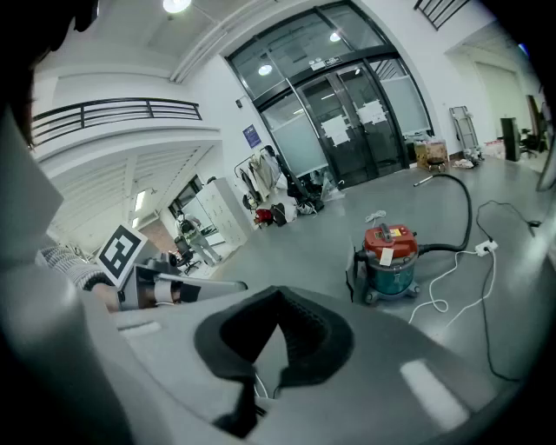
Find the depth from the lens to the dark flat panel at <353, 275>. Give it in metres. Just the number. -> 0.61
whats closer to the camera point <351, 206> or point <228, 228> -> point <351, 206>
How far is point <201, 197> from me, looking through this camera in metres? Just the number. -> 3.23
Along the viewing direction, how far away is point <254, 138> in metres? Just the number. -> 2.59
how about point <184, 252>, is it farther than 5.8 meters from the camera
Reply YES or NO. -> NO
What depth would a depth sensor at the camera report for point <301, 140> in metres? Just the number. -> 2.64
